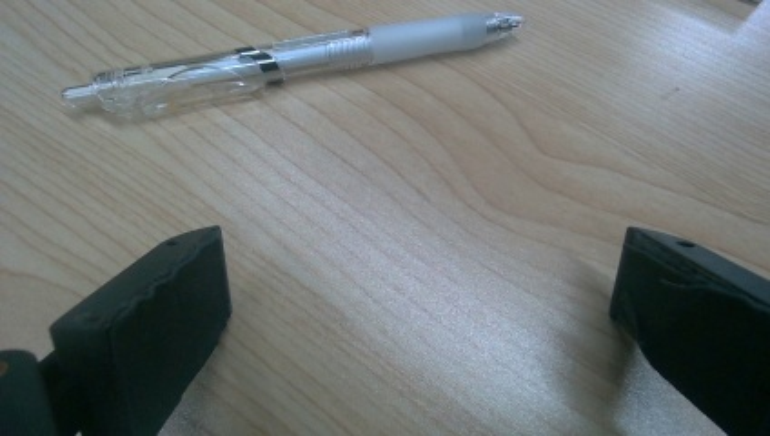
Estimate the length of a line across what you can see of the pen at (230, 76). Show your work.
Physical size: about 14.8 cm
Endpoints: (67, 105), (520, 26)
Apparent size = sqrt((520 - 67)^2 + (105 - 26)^2) = 460 px
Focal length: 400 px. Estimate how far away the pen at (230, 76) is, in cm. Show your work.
Distance from the camera = focal length * physical size / apparent size = 400 * 14.8 / 460 = 12.9 cm
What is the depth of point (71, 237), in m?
0.106
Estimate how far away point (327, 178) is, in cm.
11.4
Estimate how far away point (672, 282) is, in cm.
6.9
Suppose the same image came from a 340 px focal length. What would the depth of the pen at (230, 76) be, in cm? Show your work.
Distance from the camera = focal length * physical size / apparent size = 340 * 14.8 / 460 = 10.9 cm
